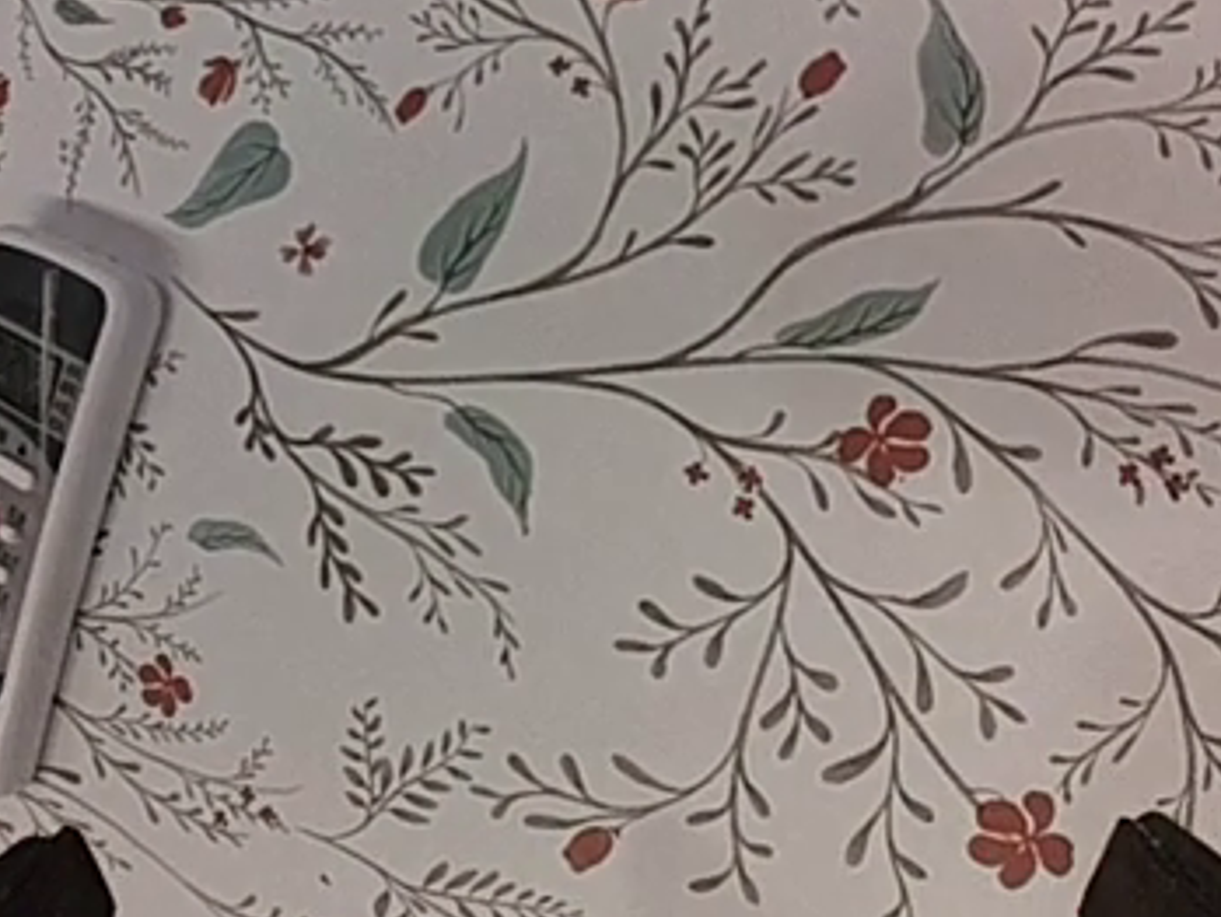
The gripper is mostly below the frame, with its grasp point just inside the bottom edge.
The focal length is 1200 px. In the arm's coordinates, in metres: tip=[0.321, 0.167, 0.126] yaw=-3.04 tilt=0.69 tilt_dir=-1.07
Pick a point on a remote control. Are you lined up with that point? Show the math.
Remote control: pixel (61, 323)
Going straight down, the gripper lands at: (787, 713)
Gap right in the picture: about -0.152 m
Gap up in the picture: about 0.079 m
Picture right, in the arm's axes = (cos(yaw), sin(yaw)) = (cos(-3.04), sin(-3.04)) = (-0.995, -0.101)
Picture up, in the arm's axes = (-sin(yaw), cos(yaw)) = (0.101, -0.995)
Move = gap right * picture right + gap up * picture up = -0.152 * (-0.995, -0.101) + 0.079 * (0.101, -0.995) = (0.159, -0.063) m
Goal = tip + move = (0.321, 0.167) + (0.159, -0.063) = (0.480, 0.104) m
Length of the move = sqrt(0.159^2 + (-0.063)^2) = 0.171 m
Lined up (within 0.02 m)? 0.171 >= 0.02, so no
